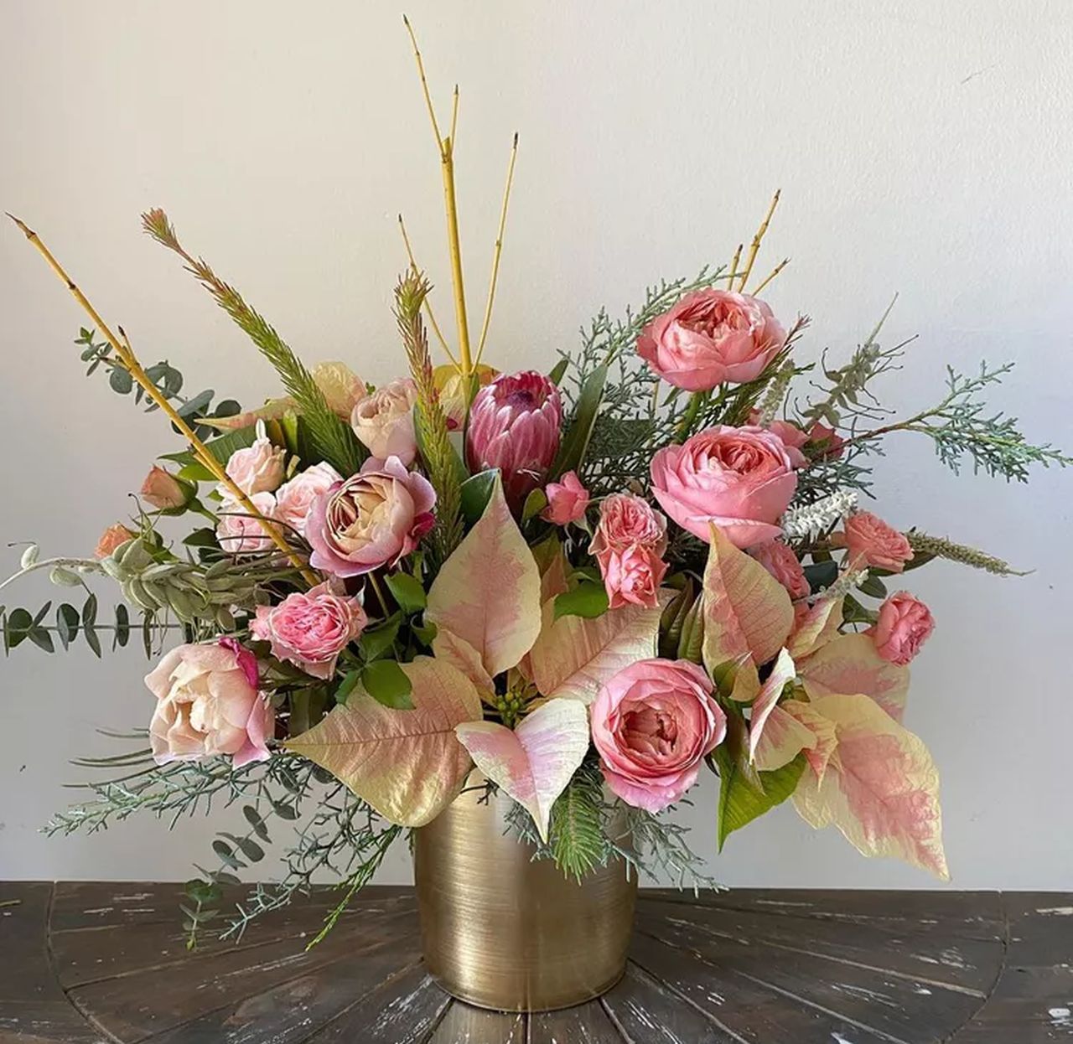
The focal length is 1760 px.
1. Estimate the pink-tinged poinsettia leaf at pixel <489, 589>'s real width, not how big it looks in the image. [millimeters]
66 mm
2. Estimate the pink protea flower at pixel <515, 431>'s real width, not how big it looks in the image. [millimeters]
55 mm
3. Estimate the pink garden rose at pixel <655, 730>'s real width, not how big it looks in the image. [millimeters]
88 mm
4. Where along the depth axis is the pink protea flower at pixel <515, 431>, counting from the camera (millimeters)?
1075 mm
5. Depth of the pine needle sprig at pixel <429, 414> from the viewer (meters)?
1.048 m
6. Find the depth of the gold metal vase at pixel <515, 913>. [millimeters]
1163 mm
